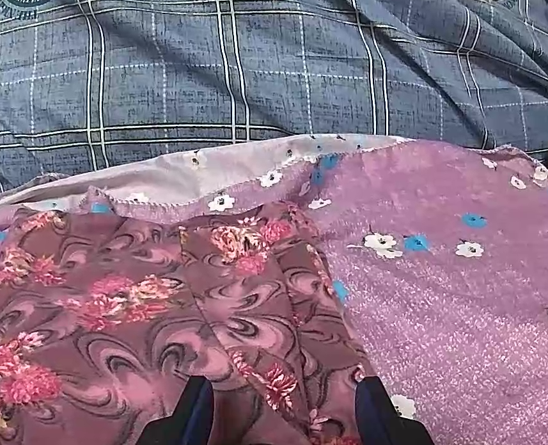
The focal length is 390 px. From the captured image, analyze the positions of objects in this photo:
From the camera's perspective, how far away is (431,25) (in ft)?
1.255

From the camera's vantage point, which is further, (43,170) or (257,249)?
(43,170)

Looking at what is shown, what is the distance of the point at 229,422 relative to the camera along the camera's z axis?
12.4 cm

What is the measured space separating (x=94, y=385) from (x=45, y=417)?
2.5cm

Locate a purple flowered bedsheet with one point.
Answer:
[528, 357]

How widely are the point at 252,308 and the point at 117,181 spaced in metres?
0.252

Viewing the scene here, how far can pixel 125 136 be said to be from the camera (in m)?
0.379

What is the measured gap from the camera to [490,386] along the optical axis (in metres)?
0.156

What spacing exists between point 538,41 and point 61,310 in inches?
23.31

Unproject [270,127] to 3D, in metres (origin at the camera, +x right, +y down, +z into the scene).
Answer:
(-0.003, -0.098, 0.396)

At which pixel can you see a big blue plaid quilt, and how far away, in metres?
(208, 37), 0.368 metres

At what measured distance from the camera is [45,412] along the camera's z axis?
0.394 ft

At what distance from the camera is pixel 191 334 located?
0.157 metres

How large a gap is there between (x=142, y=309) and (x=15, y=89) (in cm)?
34.1

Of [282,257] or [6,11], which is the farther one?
[6,11]

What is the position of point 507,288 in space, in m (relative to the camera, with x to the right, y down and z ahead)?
(0.159, 0.040, 0.232)

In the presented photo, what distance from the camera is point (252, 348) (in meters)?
0.153

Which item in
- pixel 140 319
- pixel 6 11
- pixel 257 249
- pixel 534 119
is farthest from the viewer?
pixel 534 119

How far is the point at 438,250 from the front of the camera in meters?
0.281
